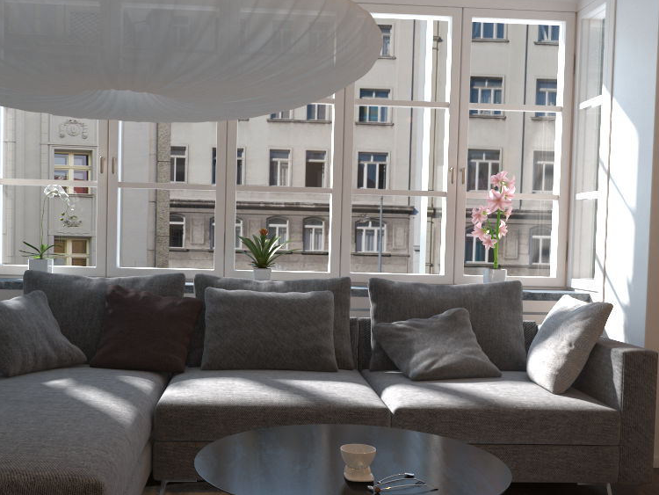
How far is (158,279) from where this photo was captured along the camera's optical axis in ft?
13.0

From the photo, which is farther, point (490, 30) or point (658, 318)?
point (490, 30)

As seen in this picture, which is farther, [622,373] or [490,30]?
[490,30]

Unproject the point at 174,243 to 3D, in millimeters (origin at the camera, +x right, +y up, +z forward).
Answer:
(-12151, 267, 60383)

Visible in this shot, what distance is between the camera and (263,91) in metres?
2.08

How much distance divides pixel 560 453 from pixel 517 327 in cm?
95

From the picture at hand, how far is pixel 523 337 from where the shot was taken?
4075mm

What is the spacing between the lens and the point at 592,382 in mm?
3495

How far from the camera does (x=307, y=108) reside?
5915 cm

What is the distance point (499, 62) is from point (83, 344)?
5314cm

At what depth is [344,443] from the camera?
2.28 meters

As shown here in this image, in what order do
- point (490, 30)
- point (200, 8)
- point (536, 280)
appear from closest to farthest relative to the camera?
point (200, 8), point (536, 280), point (490, 30)

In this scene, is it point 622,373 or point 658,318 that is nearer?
point 622,373

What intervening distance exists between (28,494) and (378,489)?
0.95 m

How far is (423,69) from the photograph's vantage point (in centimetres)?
5729

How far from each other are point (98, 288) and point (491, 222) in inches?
2016

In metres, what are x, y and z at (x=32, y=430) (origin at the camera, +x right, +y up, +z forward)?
(-0.95, -0.58, 2.42)

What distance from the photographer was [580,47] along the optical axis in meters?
4.72

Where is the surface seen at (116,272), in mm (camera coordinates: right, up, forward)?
(-1250, -150, 4503)

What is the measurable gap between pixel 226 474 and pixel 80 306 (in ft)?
6.98

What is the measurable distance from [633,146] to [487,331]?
1196mm

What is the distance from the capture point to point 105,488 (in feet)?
6.83

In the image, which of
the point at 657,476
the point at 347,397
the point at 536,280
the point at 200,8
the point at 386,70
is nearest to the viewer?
the point at 200,8
